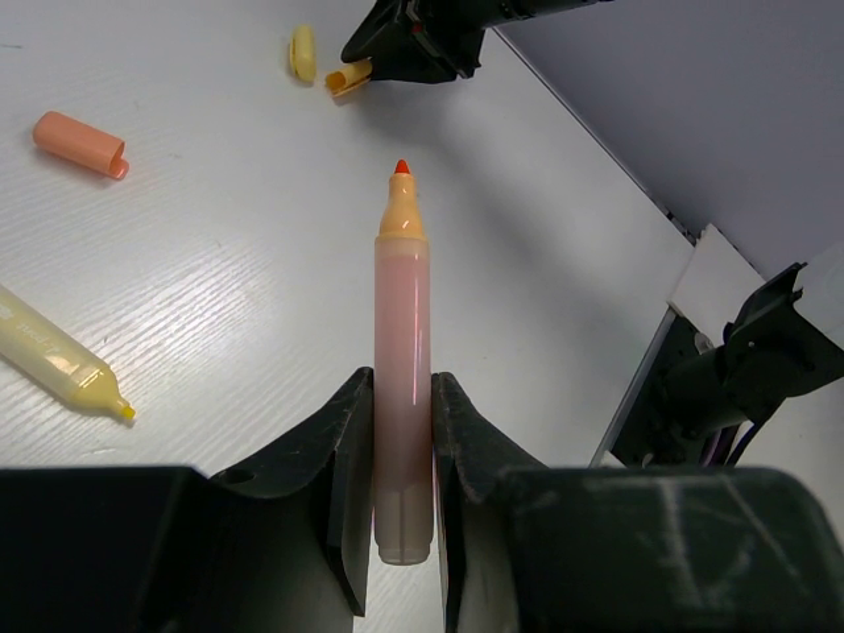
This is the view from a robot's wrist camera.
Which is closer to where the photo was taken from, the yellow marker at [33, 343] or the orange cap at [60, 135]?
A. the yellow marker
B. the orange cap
A

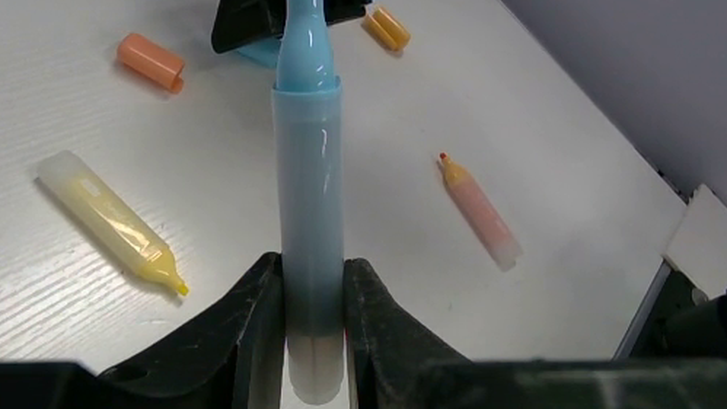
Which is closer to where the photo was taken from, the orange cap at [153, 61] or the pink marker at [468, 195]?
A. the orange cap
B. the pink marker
A

